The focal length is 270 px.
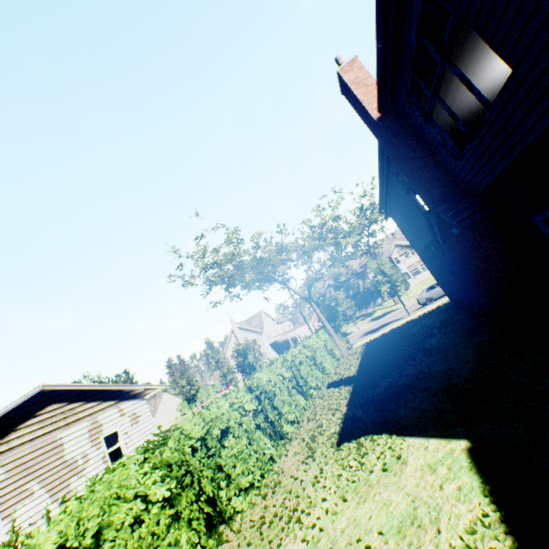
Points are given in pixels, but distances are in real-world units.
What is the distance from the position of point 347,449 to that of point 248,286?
1588 centimetres

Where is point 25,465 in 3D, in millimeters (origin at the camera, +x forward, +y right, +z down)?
(10781, -9787, 7496)

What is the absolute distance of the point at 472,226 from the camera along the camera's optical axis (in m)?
6.08

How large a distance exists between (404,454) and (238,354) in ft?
99.4

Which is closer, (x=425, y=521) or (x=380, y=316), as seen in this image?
(x=425, y=521)

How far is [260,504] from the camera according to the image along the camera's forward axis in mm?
6234

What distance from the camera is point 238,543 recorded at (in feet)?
17.1

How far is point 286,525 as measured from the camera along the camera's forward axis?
5051 millimetres

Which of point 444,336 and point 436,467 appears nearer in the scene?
point 436,467

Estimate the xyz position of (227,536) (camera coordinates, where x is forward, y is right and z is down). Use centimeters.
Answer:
(551, -94, 526)

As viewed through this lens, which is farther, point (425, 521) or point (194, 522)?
point (194, 522)

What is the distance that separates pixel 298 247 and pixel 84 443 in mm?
18673

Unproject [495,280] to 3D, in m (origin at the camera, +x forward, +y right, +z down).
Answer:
(6.43, 5.17, 0.15)

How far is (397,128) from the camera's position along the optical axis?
283 inches

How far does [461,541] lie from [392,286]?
2630cm

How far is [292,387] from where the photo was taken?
483 inches

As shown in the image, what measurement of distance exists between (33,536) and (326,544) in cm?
472

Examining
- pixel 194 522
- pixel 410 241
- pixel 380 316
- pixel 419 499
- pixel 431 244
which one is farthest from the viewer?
pixel 380 316

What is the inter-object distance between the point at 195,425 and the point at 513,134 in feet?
29.7

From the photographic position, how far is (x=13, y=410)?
1136cm

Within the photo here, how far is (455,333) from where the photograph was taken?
33.1 ft

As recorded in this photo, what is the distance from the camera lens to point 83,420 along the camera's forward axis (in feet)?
43.5

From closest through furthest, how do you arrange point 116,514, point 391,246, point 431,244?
point 116,514, point 431,244, point 391,246
